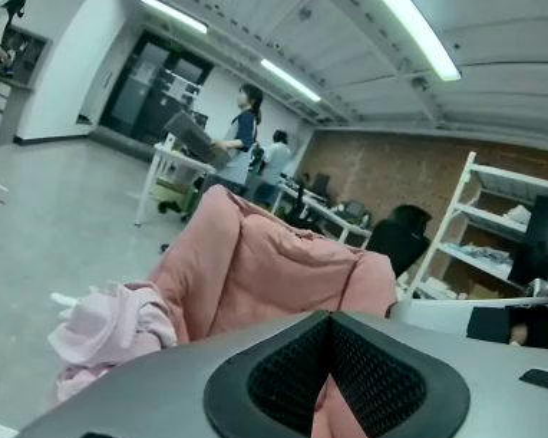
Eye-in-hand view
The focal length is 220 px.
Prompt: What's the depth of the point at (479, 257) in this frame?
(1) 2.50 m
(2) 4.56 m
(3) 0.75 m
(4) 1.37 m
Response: (4) 1.37 m

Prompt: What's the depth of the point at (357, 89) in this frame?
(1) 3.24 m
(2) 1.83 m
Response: (1) 3.24 m

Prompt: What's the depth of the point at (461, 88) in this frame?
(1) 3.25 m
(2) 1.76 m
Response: (2) 1.76 m

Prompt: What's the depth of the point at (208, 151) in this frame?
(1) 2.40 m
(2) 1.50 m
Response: (2) 1.50 m

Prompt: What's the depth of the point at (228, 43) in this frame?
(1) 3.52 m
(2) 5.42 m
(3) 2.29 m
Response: (1) 3.52 m

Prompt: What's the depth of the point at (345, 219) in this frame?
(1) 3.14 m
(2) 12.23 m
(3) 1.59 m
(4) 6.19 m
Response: (1) 3.14 m

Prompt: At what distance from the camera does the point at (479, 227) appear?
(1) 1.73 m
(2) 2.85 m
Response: (1) 1.73 m

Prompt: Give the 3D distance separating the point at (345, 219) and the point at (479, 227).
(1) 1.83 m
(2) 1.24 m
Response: (1) 1.83 m

